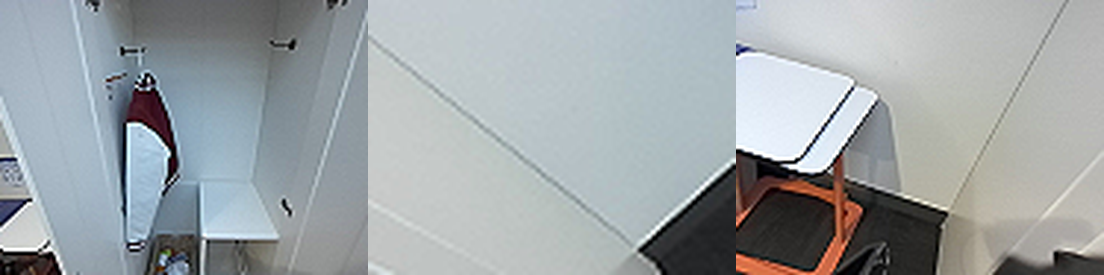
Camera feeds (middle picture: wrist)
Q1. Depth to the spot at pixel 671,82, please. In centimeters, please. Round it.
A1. 102

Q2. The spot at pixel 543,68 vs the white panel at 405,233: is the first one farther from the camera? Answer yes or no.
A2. Yes

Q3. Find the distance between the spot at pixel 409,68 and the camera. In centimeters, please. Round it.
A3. 91

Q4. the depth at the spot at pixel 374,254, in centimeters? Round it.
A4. 44

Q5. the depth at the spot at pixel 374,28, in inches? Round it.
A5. 34

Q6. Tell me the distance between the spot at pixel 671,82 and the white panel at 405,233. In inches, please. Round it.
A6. 31

